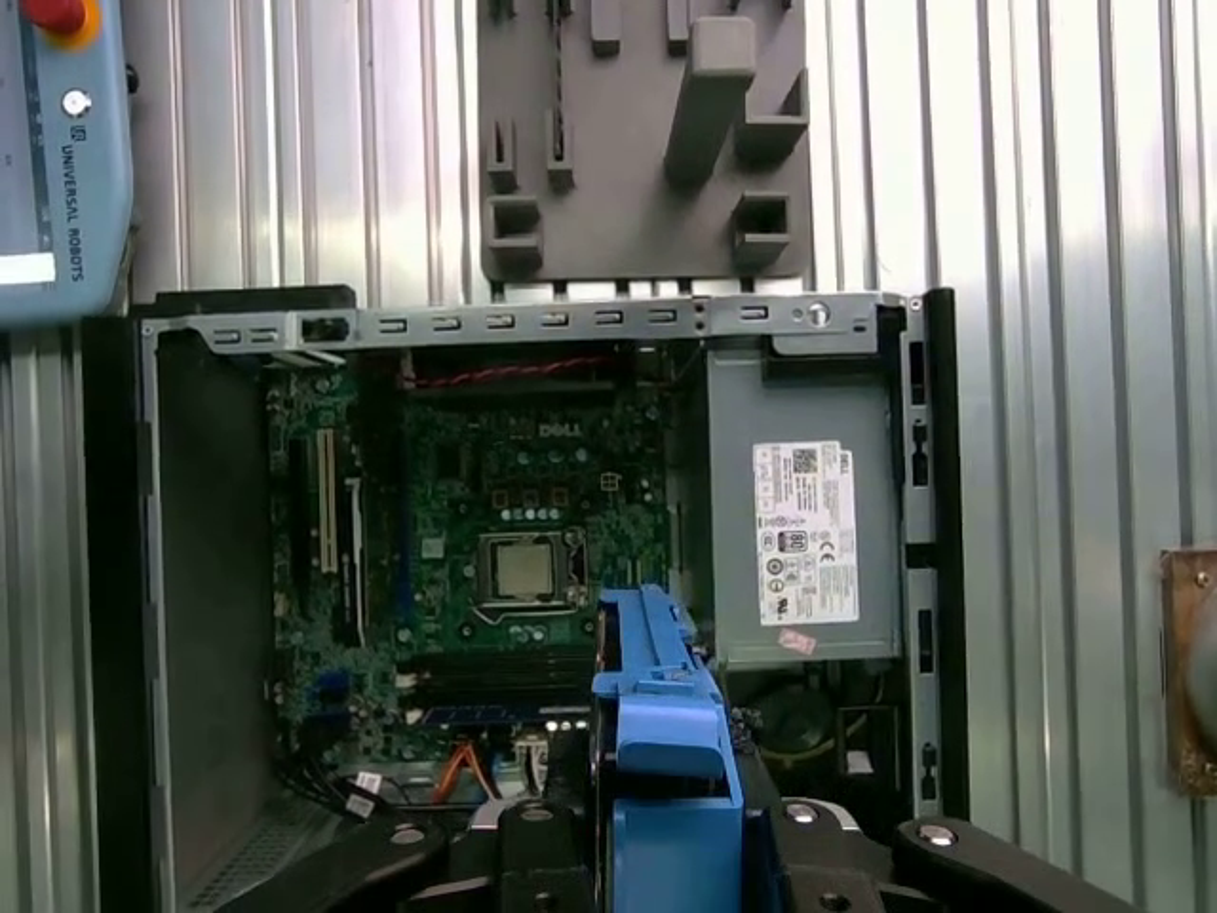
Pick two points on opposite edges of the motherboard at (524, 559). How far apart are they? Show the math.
True span ≈ 24.2 cm
Edges: (274, 565), (669, 557)
Apparent span = √((669 - 274)² + (565 - 557)²) = 395 px
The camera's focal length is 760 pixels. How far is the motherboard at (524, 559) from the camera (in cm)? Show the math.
Distance from the camera = focal length × true span / apparent span = 760 × 24.2 / 395 = 46.6 cm
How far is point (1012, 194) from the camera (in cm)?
47.9
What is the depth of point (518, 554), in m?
0.456
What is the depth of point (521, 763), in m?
0.437
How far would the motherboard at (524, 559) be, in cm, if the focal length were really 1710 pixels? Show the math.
Distance from the camera = focal length × true span / apparent span = 1710 × 24.2 / 395 = 104.8 cm
